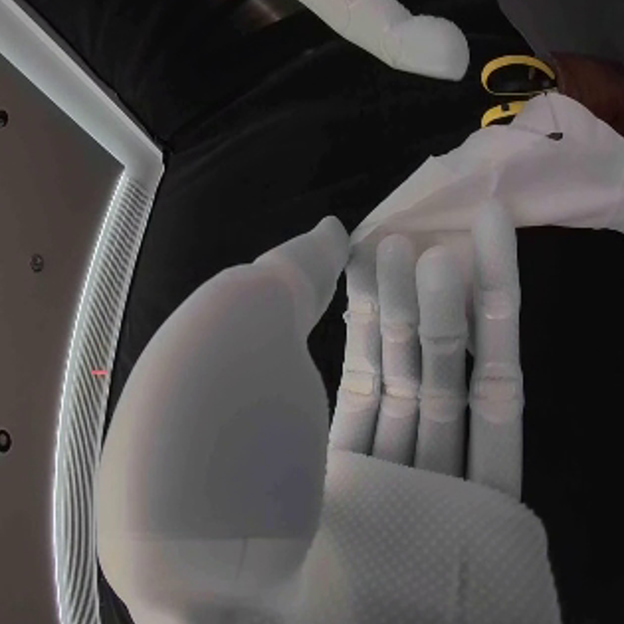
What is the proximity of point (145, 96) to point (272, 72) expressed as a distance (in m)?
0.703

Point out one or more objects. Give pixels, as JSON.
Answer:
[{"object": "brown cup", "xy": [607, 86]}, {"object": "mask", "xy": [535, 185]}, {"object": "yellow-handled scissors", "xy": [510, 74]}]

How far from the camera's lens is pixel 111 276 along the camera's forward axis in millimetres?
1174

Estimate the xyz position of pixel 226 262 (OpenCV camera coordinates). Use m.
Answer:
(-0.300, -0.141, 0.917)

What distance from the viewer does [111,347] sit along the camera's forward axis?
118.1 cm

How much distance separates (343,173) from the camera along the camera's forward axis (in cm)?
75.1

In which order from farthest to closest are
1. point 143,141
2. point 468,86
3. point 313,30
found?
point 143,141
point 313,30
point 468,86

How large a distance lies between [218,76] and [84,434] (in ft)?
4.993

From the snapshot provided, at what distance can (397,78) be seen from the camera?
71.1 cm

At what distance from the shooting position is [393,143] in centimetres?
68.6

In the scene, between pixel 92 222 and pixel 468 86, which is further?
pixel 92 222

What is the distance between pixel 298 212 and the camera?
80.4 centimetres

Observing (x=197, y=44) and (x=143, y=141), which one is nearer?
(x=197, y=44)

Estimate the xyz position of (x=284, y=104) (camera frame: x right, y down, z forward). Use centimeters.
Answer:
(-10.9, -65.3, 93.9)

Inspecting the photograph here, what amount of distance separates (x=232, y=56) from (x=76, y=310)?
1.182 metres

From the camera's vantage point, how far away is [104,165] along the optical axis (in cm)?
107.4

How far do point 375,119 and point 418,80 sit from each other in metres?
0.176

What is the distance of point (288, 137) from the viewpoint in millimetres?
897
